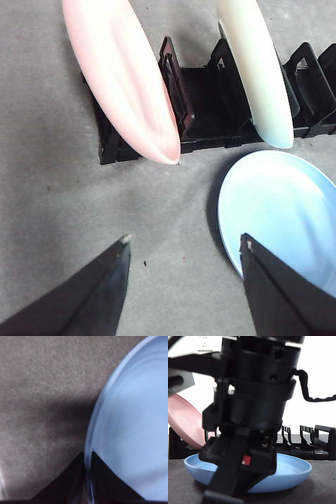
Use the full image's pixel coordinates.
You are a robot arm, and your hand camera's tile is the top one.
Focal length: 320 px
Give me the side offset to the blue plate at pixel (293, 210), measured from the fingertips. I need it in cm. right by 13.9 cm
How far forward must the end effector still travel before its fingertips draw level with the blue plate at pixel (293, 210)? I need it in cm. 26.6 cm
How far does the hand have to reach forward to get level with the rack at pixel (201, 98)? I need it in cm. 32.0 cm
